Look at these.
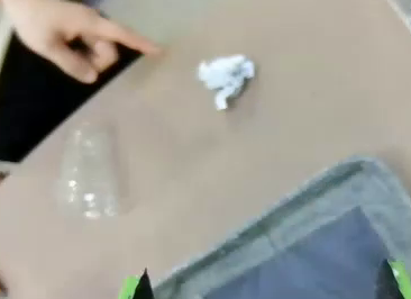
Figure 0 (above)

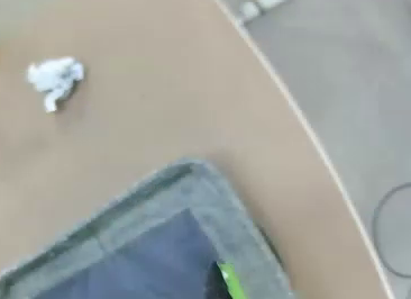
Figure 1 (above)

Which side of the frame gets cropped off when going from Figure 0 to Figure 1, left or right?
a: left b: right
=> a: left
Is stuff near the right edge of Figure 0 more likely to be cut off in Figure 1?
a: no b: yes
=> a: no
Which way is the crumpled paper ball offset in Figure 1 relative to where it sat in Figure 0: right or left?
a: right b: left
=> b: left
